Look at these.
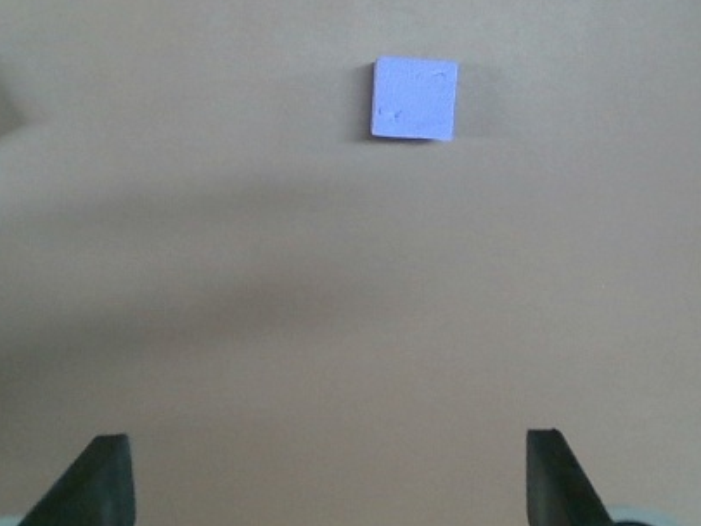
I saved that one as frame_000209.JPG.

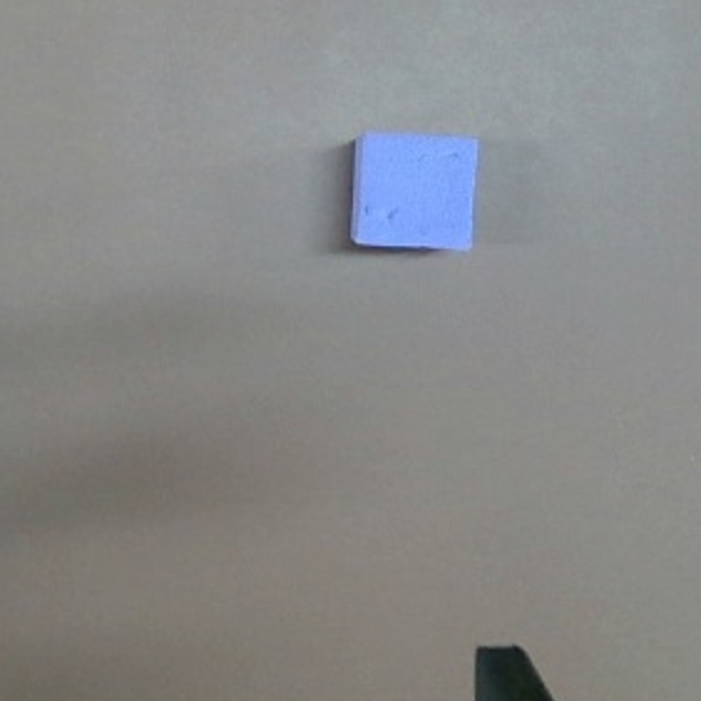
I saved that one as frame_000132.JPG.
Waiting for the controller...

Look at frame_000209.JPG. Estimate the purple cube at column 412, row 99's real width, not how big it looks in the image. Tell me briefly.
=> That'd be about 64 millimeters.
